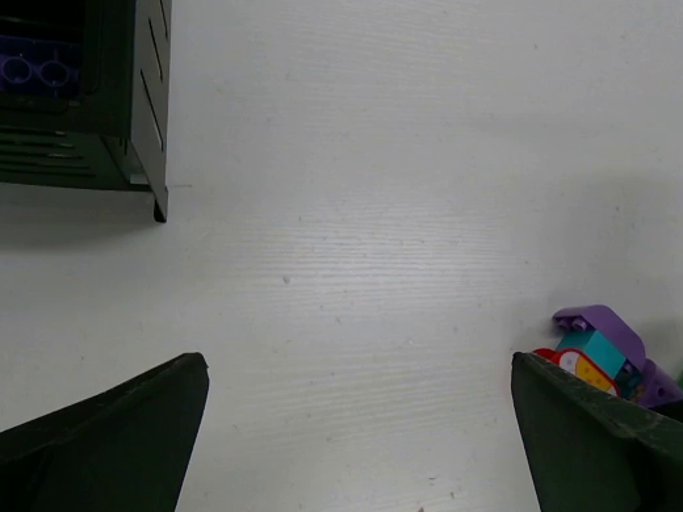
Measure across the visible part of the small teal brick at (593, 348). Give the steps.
True size ≈ 4.2 cm
Edge pixels: (565, 334), (622, 363)
Size in the image = √((622 − 565)² + (363 − 334)²) = 64 px
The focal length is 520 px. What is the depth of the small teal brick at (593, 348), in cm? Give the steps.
Distance from the camera = focal length × true size / size in the image = 520 × 4.2 / 64 = 34.1 cm
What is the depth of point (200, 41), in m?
0.316
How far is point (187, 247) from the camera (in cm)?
30.5
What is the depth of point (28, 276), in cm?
28.0
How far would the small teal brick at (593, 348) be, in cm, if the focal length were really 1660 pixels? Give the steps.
Distance from the camera = focal length × true size / size in the image = 1660 × 4.2 / 64 = 108.9 cm
